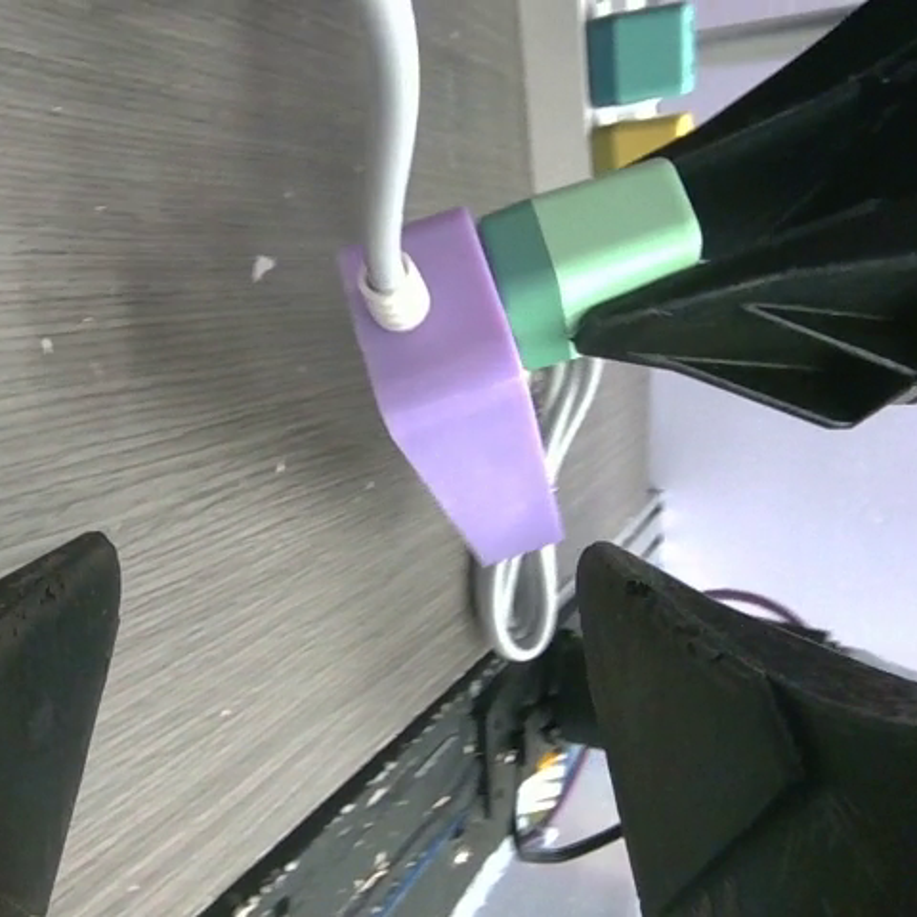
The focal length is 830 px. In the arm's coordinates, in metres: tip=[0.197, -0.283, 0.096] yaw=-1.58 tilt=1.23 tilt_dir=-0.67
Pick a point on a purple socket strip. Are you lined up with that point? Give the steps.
Purple socket strip: pixel (446, 371)
Going straight down, the gripper lands at: (42, 535)
Gap right in the image ≈ 0.031 m
Gap up in the image ≈ 0.036 m
Image right, in the arm's axes = (cos(yaw), sin(yaw)) = (cos(-1.58), sin(-1.58)) = (-0.009, -1.000)
Image up, in the arm's axes = (-sin(yaw), cos(yaw)) = (1.000, -0.009)
Move = gap right · image right + gap up · image up = 0.031 · (-0.009, -1.000) + 0.036 · (1.000, -0.009) = (0.036, -0.031) m
Goal = tip + move = (0.197, -0.283) + (0.036, -0.031) = (0.233, -0.314) m
Distance to move = √(0.036² + (-0.031)²) = 0.048 m
Lined up (within 0.02 m)? 0.048 ≥ 0.02, so no
